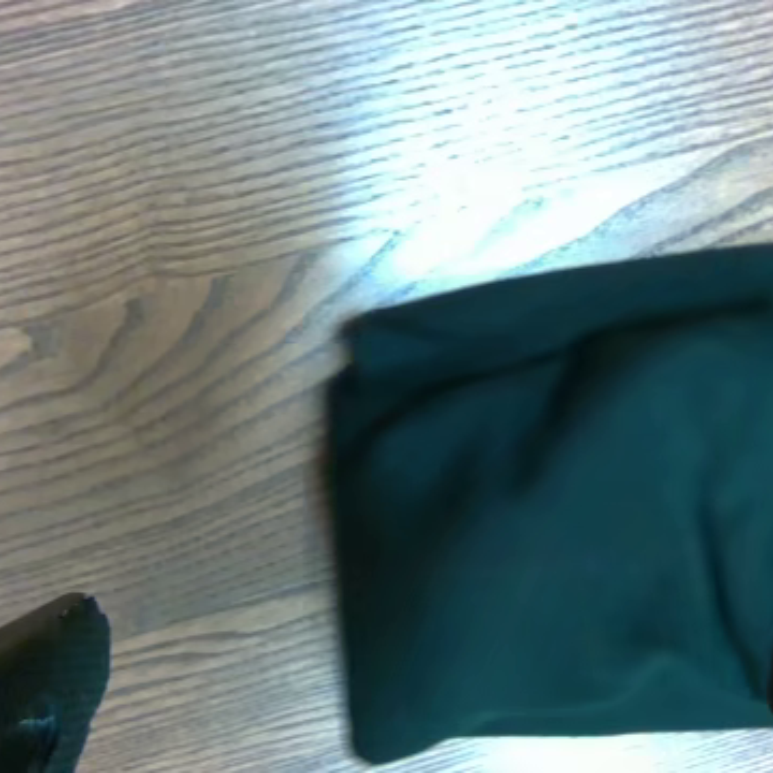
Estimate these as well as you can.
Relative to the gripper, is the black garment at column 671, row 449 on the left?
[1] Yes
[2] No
[2] No
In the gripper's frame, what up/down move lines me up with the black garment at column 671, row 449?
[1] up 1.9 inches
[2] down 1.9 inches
[2] down 1.9 inches
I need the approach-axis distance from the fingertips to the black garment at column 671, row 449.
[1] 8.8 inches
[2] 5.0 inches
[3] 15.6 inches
[2] 5.0 inches
